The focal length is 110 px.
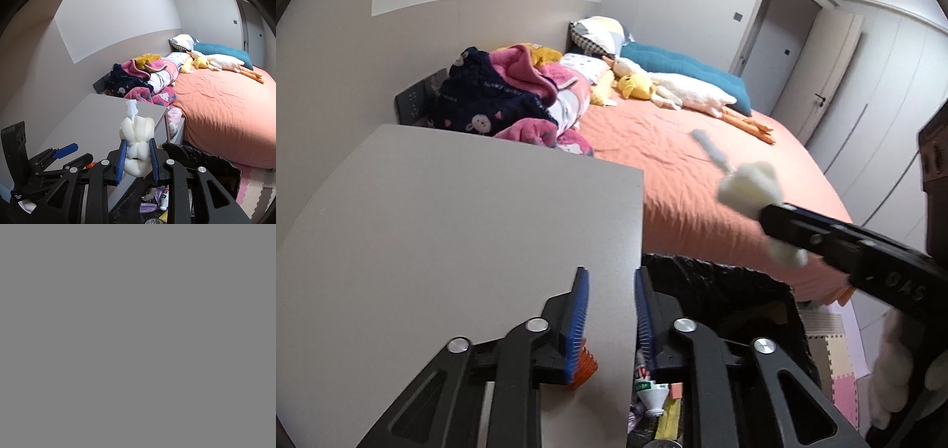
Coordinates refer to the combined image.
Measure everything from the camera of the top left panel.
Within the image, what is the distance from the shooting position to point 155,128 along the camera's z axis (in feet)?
0.996

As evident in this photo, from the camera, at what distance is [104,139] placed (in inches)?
12.42

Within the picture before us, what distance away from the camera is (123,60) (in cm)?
74.2

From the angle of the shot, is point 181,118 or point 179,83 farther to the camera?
point 179,83

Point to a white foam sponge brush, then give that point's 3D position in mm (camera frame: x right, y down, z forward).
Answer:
[137,137], at (-1, 24, 115)

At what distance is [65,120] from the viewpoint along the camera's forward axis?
0.485 m

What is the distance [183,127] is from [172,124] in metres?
0.234

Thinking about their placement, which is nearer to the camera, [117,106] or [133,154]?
[133,154]

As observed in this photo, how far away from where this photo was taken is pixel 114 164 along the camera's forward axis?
0.250 ft

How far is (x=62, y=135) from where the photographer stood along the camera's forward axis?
1.299ft

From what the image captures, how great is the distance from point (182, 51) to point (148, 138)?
5.667ft

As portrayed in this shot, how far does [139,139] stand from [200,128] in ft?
2.238

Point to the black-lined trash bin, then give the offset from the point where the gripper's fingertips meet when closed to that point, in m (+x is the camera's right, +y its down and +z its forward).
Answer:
(198, 156), offset (0.193, 0.097, 0.156)

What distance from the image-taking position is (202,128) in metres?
0.626

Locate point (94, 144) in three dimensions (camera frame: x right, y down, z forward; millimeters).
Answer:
(-140, 91, 312)

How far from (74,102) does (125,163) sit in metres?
0.579

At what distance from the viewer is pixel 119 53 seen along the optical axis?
2.283ft

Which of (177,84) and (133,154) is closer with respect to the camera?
(133,154)

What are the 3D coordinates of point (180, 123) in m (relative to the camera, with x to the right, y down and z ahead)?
(0.276, 0.048, 0.654)

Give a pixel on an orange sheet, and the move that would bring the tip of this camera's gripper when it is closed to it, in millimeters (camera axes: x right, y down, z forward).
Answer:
[224,110], offset (608, -77, 437)
